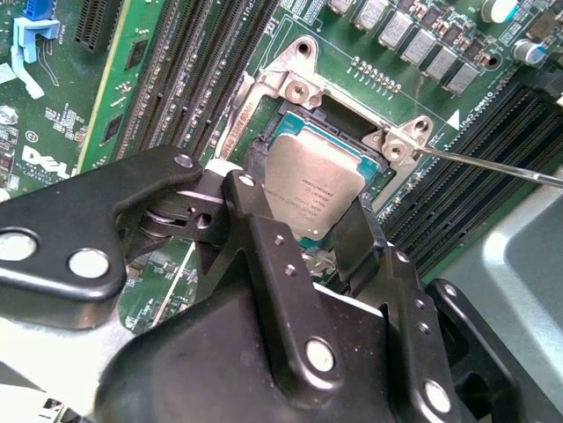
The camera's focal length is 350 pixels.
Between the chip at <312, 181> and the spot at <201, 322>, the object deeper in the scene is the chip at <312, 181>.
The camera's distance to the spot at <515, 137> is greater than its distance to the spot at <102, 97> by 0.034 meters.
Measured in 3D, the distance from the chip at <312, 181> to the spot at <232, 87> is 0.049 meters.
The range from the camera to the spot at <476, 386> is 0.096 meters.
Measured from the camera, the spot at <232, 87> is 0.132 meters away.
Taking depth into account, the spot at <67, 214> and the spot at <476, 386> are 0.111 meters apart.
The spot at <353, 399> lies at roughly 0.066 meters from the camera.
